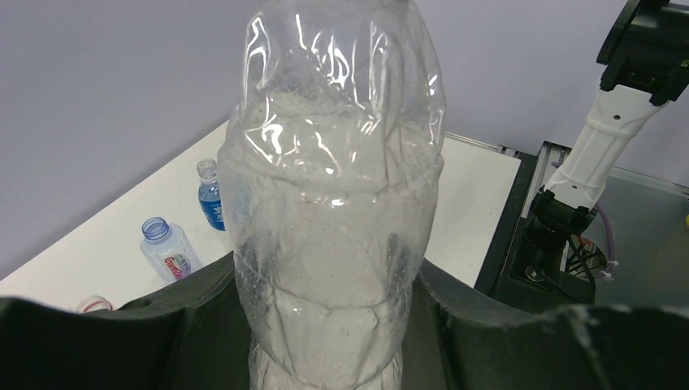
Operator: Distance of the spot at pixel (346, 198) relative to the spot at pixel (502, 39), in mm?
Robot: Around 786 millimeters, point to point.
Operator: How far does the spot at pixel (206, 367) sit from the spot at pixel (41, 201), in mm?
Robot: 742 millimeters or so.
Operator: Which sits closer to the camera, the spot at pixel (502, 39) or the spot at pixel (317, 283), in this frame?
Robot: The spot at pixel (317, 283), I think.
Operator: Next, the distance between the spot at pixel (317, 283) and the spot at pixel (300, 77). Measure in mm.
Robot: Looks like 50 millimeters.
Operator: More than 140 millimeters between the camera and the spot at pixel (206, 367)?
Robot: no
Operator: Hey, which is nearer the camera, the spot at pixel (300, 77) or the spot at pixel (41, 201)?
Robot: The spot at pixel (300, 77), I think.
